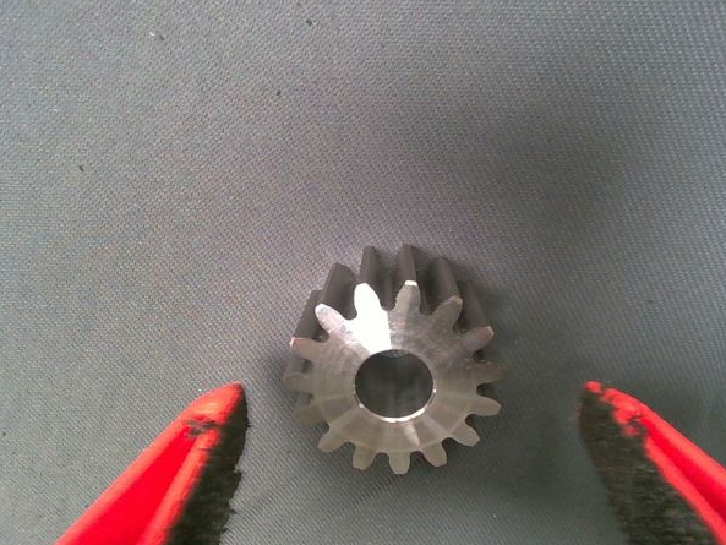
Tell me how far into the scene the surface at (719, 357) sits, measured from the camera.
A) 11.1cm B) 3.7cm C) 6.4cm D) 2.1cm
A)
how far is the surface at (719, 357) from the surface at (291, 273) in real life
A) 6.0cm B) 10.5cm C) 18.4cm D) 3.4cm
B)
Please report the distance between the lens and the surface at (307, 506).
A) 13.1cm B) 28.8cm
A)
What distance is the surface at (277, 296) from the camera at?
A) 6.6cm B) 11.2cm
B)
